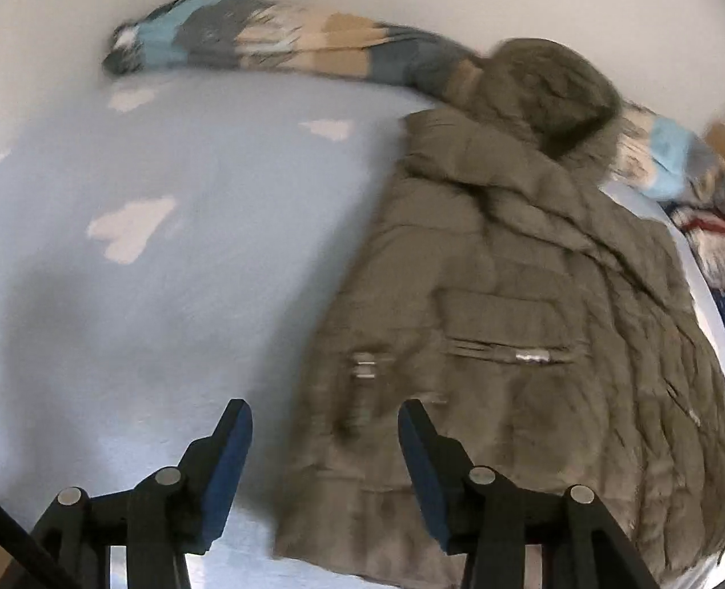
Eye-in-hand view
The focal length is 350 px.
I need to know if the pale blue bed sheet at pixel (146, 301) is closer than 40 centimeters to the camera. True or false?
true
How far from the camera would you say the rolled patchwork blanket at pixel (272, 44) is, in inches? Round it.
22 inches or so.
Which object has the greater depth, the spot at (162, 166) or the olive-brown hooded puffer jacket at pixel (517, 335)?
That would be the spot at (162, 166).
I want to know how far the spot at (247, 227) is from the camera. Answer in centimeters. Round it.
The depth is 29 centimeters.
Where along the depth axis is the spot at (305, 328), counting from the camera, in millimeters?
I'd estimate 239 millimeters.
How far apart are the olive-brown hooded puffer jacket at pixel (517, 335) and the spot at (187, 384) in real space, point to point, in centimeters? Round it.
Approximately 22 centimeters.
